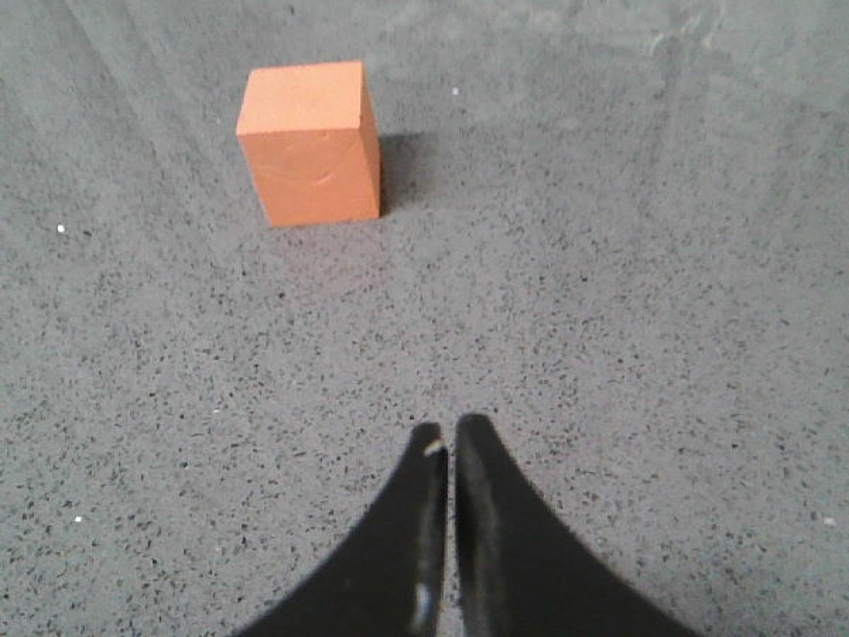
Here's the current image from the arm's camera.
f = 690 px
- finger-to-orange cube at (305, 129) gap: 25.3 centimetres
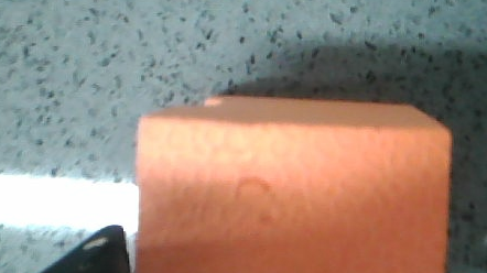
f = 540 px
- finger-to-orange cube at (291, 262) gap: 1.4 centimetres
